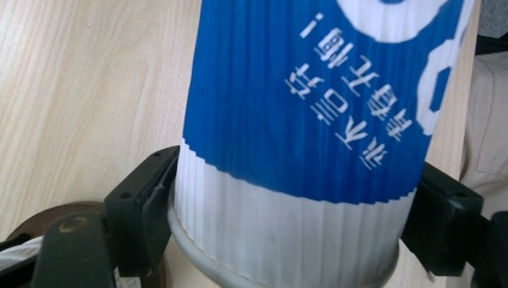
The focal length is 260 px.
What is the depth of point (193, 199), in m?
0.062
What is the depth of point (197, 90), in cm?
5.8
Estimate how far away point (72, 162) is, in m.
0.177
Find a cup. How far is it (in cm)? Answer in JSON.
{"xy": [312, 120], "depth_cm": 4.7}
